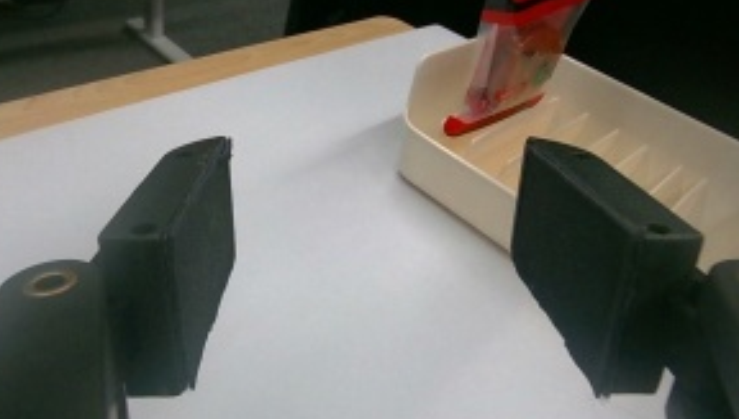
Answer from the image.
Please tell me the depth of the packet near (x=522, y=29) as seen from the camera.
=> Roughly 35.0 centimetres
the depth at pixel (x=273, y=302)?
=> Roughly 31.8 centimetres
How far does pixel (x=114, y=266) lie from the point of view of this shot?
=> Roughly 7.3 centimetres
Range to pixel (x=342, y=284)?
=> Roughly 34.0 centimetres
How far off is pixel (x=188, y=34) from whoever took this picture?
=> Roughly 198.2 centimetres
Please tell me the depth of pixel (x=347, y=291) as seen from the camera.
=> Roughly 33.6 centimetres
